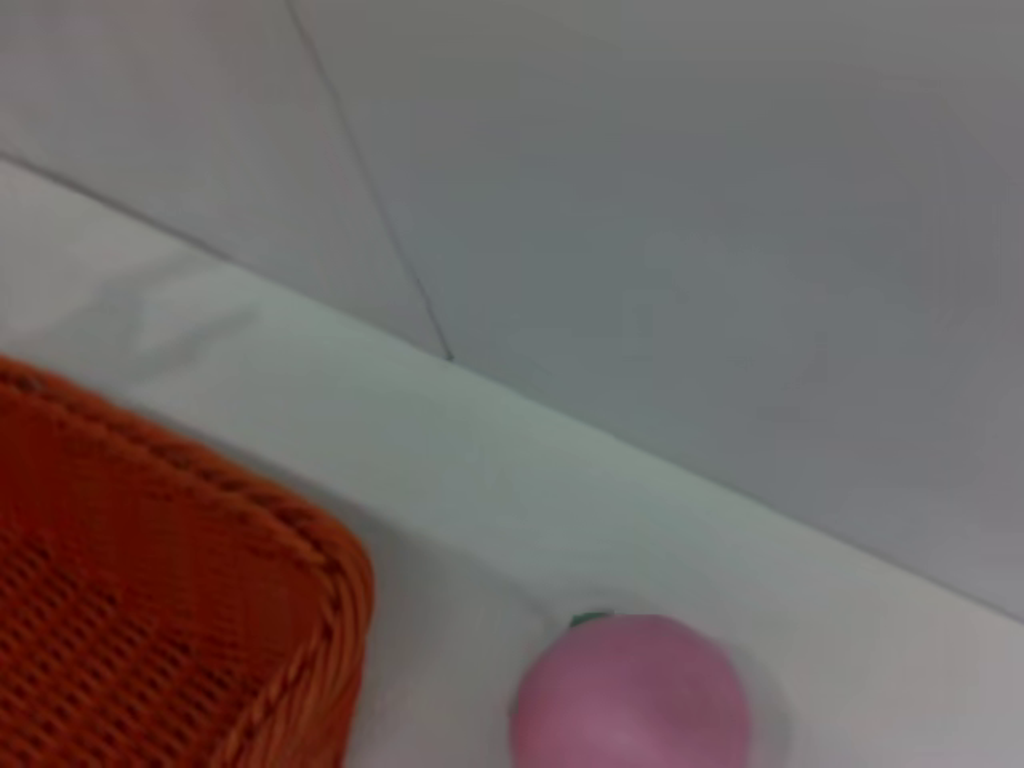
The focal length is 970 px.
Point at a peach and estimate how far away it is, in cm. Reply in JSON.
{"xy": [632, 698], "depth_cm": 26.8}
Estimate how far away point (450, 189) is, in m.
0.32
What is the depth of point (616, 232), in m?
0.28
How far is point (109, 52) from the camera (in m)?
0.40
